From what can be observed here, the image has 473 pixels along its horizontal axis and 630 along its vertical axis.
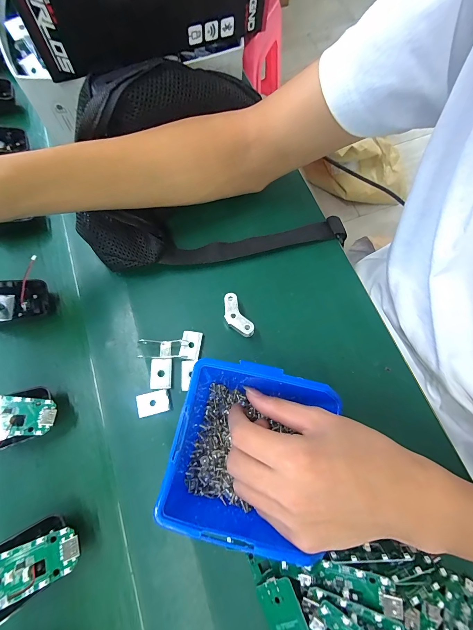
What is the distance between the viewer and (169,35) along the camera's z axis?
27.3 centimetres

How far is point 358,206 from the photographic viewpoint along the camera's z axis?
47.41 inches

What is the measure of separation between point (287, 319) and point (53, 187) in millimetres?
234

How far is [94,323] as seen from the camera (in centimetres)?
29.0

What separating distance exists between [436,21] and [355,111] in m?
0.06

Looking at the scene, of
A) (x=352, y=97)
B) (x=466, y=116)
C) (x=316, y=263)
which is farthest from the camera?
(x=316, y=263)

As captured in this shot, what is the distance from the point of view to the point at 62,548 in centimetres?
20.4

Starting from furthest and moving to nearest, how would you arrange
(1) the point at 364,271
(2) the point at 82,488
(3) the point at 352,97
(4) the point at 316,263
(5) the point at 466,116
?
(1) the point at 364,271 > (4) the point at 316,263 > (2) the point at 82,488 > (3) the point at 352,97 > (5) the point at 466,116

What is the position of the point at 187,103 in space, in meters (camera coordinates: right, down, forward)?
(-0.048, -0.206, 0.265)

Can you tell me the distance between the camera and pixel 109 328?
28.4 centimetres

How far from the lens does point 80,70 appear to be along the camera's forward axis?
10.51 inches

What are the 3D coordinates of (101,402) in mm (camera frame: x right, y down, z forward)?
(-130, 84, 262)

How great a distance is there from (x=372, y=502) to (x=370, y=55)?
0.940 feet

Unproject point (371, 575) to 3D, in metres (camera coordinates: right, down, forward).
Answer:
(0.093, 0.178, 0.187)

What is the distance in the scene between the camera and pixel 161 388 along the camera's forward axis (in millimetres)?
256

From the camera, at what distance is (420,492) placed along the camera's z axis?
164 mm

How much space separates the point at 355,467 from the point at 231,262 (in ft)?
0.73

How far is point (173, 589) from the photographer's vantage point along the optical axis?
21.0 cm

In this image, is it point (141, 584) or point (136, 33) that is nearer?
point (141, 584)

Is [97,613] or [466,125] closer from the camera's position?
[466,125]

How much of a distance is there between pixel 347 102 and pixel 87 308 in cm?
30.5

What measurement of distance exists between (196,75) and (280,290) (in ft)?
0.76

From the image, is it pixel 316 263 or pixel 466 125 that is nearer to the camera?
pixel 466 125
